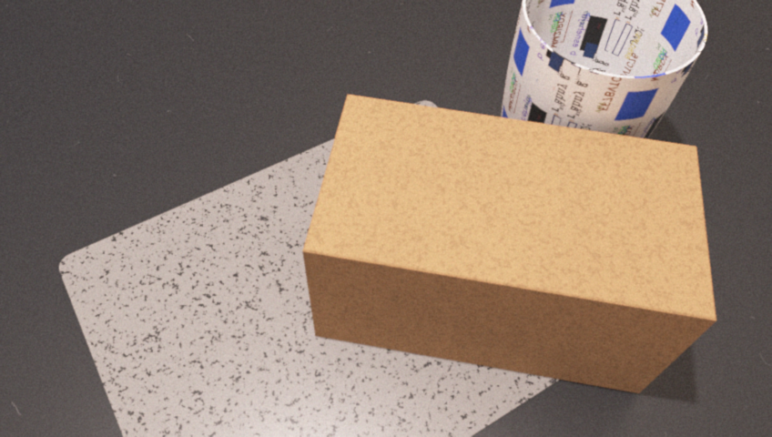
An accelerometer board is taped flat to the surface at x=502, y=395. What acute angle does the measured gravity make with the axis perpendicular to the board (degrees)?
0°
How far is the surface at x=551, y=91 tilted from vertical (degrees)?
1°
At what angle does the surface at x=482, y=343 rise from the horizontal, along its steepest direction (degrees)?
90°
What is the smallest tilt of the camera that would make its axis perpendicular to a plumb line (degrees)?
56°
